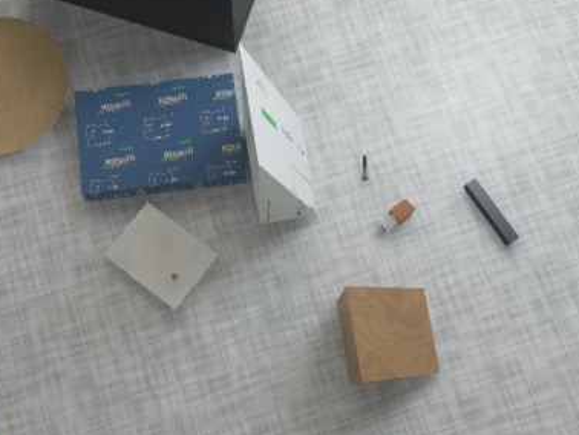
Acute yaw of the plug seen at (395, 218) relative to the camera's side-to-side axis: 41°
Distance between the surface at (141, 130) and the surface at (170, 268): 5in
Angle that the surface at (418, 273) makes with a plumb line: 90°
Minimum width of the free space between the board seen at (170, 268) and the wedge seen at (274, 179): 2in
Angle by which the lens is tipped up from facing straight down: 13°
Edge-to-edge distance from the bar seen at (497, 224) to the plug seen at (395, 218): 2in
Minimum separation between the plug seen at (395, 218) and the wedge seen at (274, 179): 2in
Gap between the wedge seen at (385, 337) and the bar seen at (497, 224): 3in
